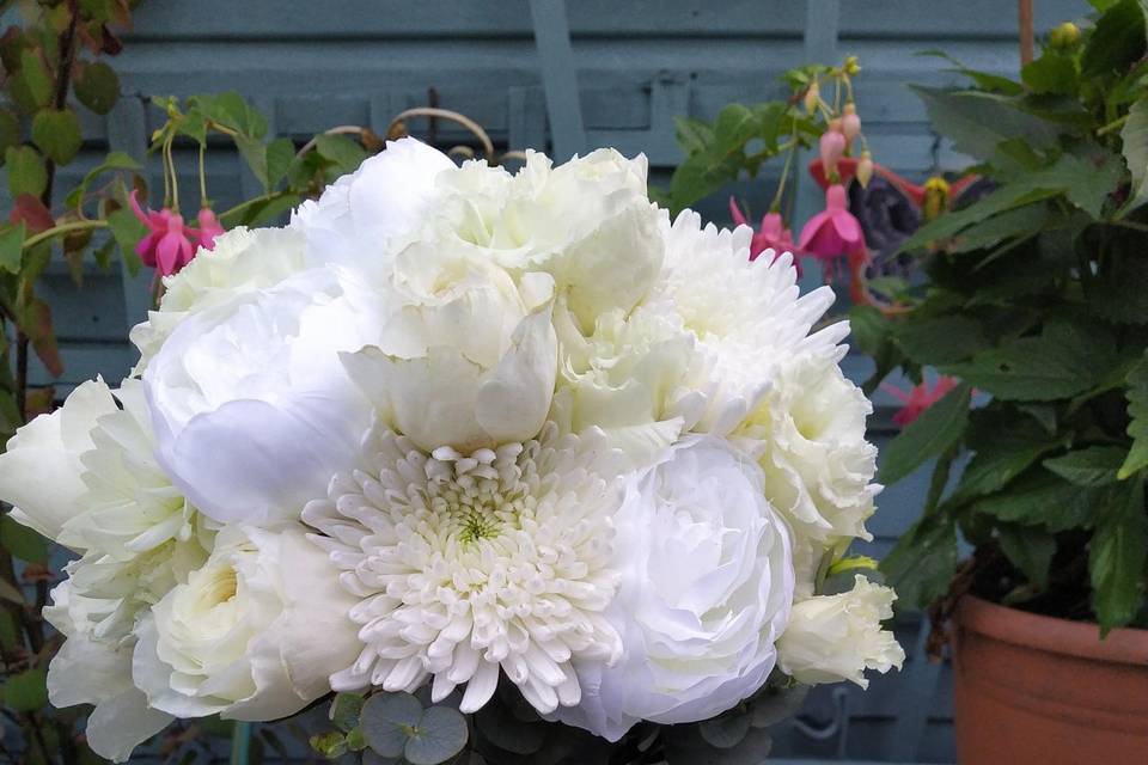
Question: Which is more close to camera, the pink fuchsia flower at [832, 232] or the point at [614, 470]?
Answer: The point at [614, 470].

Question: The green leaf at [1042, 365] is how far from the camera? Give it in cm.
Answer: 68.0 centimeters.

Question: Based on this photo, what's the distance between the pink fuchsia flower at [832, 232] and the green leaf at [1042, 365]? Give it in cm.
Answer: 13.1 centimeters.

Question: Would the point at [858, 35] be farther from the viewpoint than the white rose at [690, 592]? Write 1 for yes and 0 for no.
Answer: 1

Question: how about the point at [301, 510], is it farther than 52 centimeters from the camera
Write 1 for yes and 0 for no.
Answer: 0

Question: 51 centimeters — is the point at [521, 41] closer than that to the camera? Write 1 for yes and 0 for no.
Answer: 0

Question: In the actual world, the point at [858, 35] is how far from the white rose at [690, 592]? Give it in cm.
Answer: 64.3 centimeters.

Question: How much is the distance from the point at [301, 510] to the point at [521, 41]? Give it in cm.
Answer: 59.7 centimeters.

